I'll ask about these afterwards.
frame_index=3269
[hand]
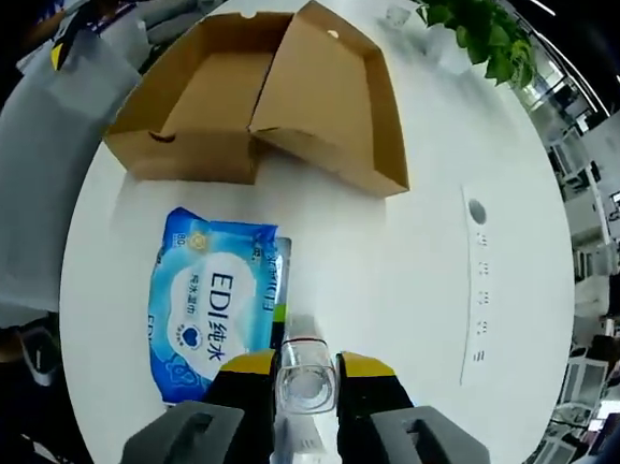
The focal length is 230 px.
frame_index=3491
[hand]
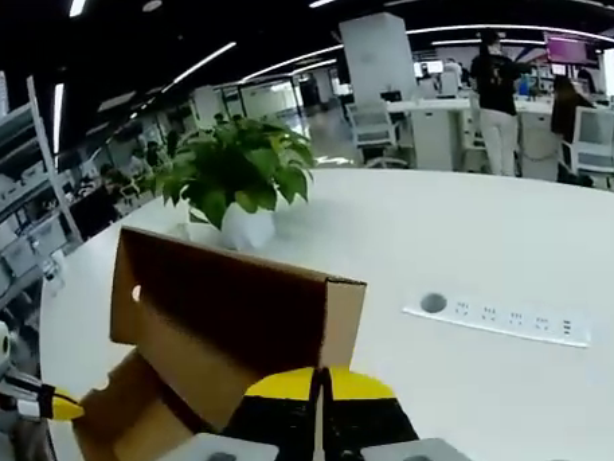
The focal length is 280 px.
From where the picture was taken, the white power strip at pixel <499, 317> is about 31.8 cm away.
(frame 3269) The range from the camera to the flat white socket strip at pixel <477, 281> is 24.8 cm.
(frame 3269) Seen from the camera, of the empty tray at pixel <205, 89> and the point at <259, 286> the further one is the empty tray at pixel <205, 89>.
